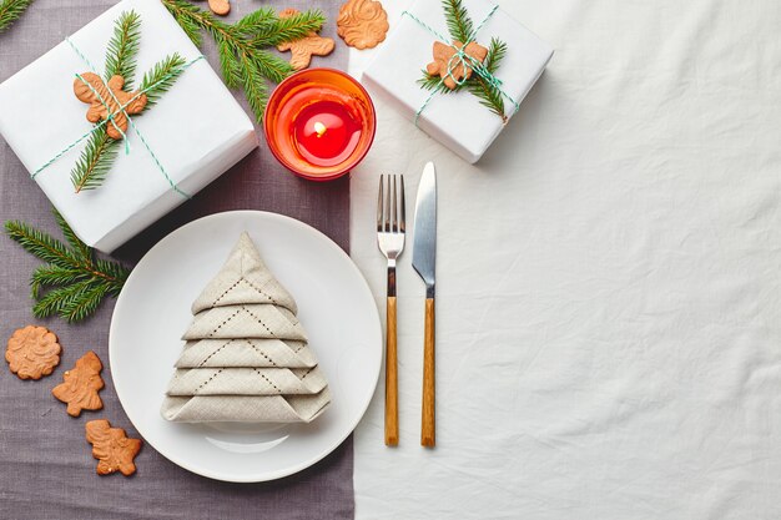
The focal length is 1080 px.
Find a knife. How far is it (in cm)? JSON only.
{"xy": [427, 274], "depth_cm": 84.9}
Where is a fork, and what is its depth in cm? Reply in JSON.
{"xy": [392, 252], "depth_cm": 84.7}
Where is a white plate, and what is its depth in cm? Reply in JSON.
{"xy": [171, 316], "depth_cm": 83.9}
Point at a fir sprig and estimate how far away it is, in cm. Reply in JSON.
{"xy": [149, 85], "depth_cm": 78.2}
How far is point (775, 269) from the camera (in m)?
0.861
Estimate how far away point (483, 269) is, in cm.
85.8
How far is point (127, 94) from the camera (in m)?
0.782
